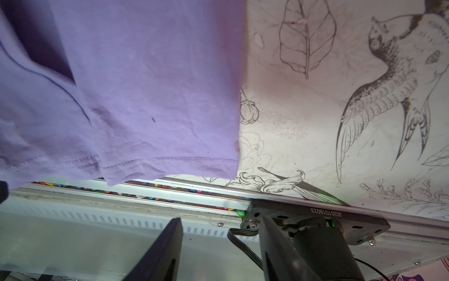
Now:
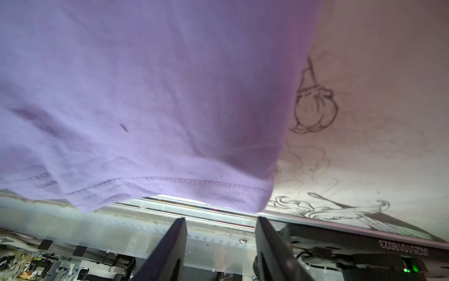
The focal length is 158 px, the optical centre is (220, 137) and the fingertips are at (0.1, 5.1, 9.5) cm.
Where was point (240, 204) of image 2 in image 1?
[220, 172]
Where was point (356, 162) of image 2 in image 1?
[276, 142]
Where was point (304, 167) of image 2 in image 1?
[251, 146]
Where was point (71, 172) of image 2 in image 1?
[111, 151]
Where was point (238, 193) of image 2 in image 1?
[218, 164]
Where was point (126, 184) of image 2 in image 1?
[143, 164]
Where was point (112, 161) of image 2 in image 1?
[138, 145]
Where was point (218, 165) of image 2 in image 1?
[206, 143]
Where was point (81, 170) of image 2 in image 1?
[118, 150]
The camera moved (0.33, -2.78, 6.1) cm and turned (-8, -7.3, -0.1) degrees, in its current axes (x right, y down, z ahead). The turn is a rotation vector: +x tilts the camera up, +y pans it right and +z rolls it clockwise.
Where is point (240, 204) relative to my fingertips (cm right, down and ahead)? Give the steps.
Match in image 1: (220, 172)
Lens distortion: small
Without the rotation = (220, 172) rotated by (8, 7.3, 0.1) degrees = (240, 150)
Shift in y = 150 - 204 = -54 px
Pixels from centre = 150 - 137 = 13 px
Depth = (focal length * move down - pixels from centre * move ahead) / shift = (158 * (-2.78) - 13 * 6.1) / (-54) = (-439.24 - 79.3) / (-54) = -518.54 / (-54) = 9.6 cm
Right of the camera ~ 1.2 cm
Down from the camera ~ 3.8 cm
From the fingertips = (right, down, depth) - fingertips = (1.2, 3.8, 9.6) - (0.1, 5.1, 9.5) = (1.1, -1.3, 0.1) cm
Between the fingers? maybe
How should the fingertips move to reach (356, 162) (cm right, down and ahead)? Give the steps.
Match in image 1: (276, 142)
Lens distortion: small
Without the rotation = (276, 142) rotated by (8, 7.3, 0.1) degrees = (300, 120)
Shift in x = 300 - 356 = -56 px
Pixels from centre = 300 - 220 = 80 px
Depth = (focal length * move right - pixels from centre * move ahead) / shift = (158 * 0.33 - 80 * 6.1) / (-56) = (52.14 - 488) / (-56) = -435.86 / (-56) = 7.8 cm
Right of the camera = (x - centre x) * depth / focal length = (356 - 220) * 7.8 / 158 = 6.7 cm
Down from the camera = (y - centre y) * depth / focal length = (162 - 137) * 7.8 / 158 = 1.2 cm
From the fingertips = (right, down, depth) - fingertips = (6.7, 1.2, 7.8) - (0.1, 5.1, 9.5) = (6.6, -3.9, -1.7) cm
Between the fingers? no
